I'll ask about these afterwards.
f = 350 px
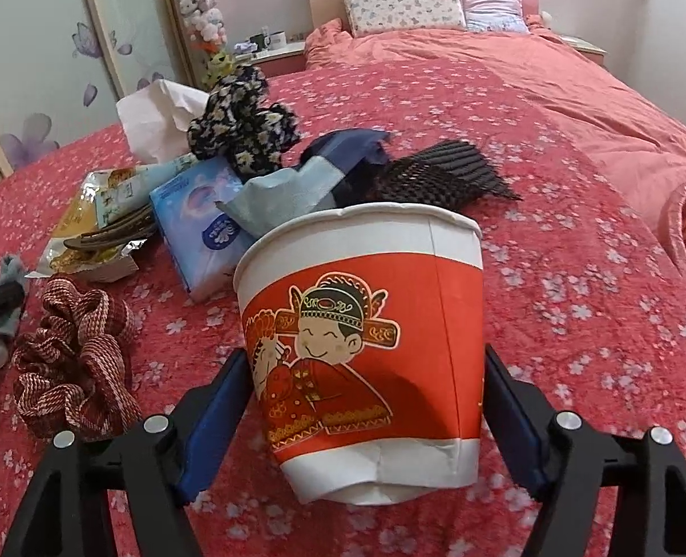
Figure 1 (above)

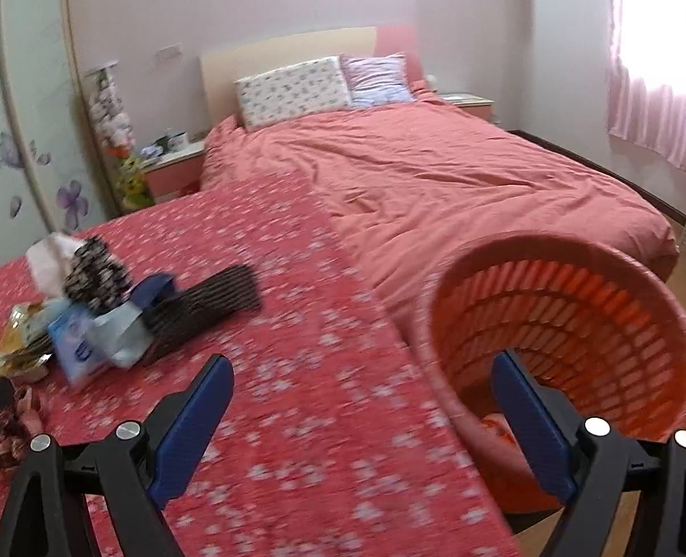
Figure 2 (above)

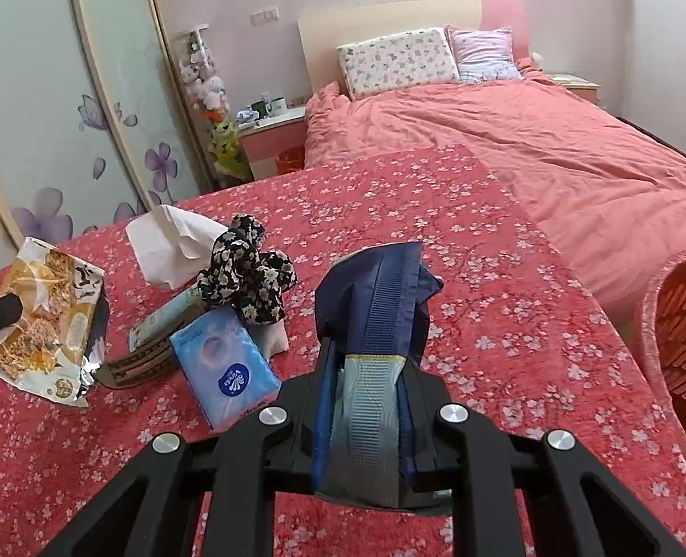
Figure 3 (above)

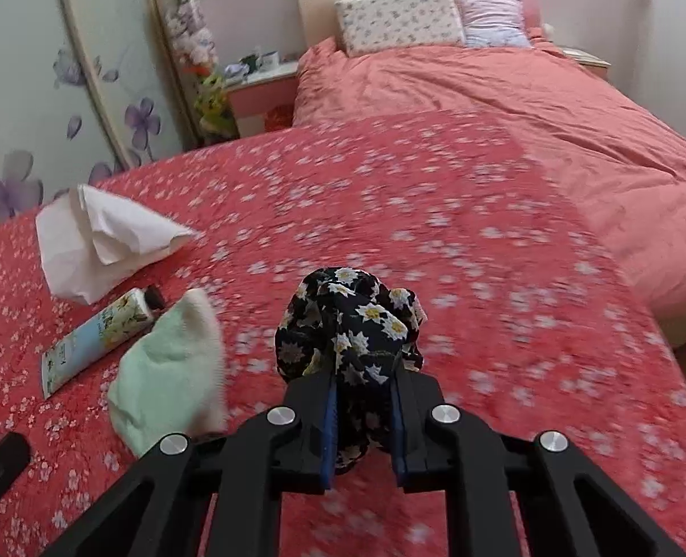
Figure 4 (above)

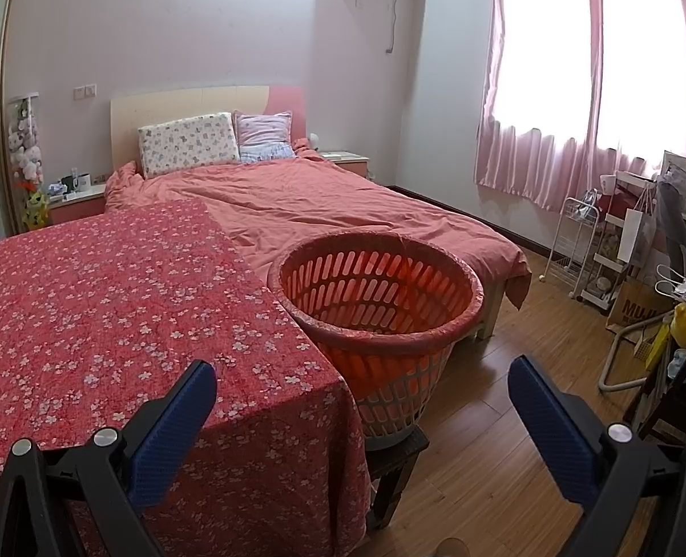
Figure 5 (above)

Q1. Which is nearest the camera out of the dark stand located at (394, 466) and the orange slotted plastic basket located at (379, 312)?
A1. The dark stand.

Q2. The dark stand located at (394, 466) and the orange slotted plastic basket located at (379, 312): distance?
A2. About 25.9 cm.

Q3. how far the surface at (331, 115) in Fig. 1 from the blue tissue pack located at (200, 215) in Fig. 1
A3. About 18.0 cm.

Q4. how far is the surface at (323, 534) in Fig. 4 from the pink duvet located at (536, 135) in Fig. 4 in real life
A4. About 98.7 cm.

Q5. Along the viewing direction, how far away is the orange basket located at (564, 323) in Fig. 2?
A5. About 36.5 cm.

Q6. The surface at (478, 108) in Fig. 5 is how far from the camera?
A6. About 241.4 cm.

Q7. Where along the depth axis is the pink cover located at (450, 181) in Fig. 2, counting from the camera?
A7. About 105.0 cm.

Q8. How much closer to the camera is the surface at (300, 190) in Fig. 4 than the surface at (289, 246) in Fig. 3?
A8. 7.1 cm.

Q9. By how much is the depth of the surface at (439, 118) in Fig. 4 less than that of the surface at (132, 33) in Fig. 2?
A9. 118.2 cm.

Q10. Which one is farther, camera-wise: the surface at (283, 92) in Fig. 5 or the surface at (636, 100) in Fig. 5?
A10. The surface at (283, 92) in Fig. 5.

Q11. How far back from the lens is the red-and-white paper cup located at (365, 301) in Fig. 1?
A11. About 8.7 cm.

